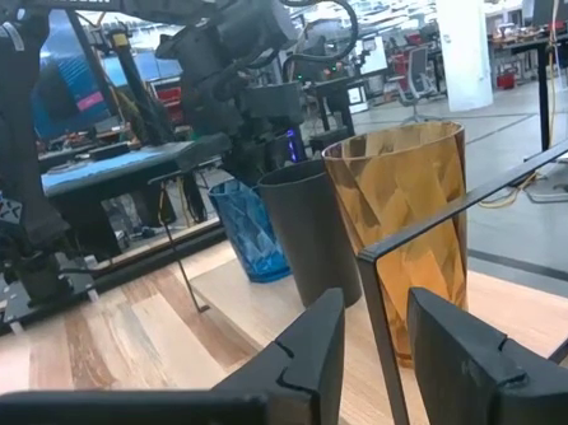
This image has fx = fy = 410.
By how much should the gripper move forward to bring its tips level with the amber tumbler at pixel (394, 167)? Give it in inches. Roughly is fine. The amber tumbler at pixel (394, 167): 5 in.
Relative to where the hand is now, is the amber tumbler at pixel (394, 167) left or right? Should be right.
